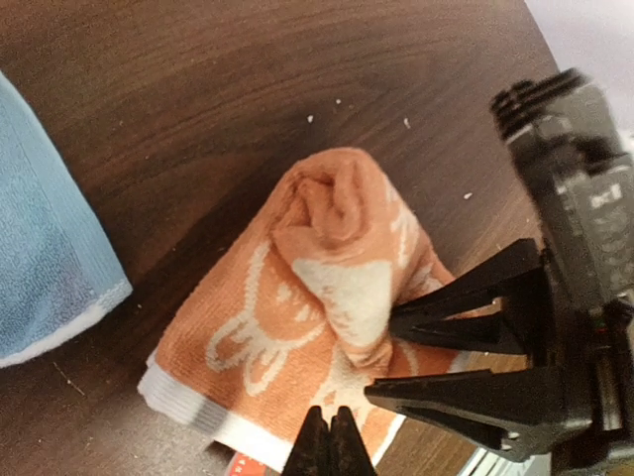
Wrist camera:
> Find the distance between the spot at pixel (497, 90) and the camera.
approx. 25.3 centimeters
> Which one's nearer, the spot at pixel (224, 302) or the spot at pixel (473, 119)?
the spot at pixel (224, 302)
> At what distance from the camera does the spot at pixel (198, 439) appear?
approx. 12.6 centimeters
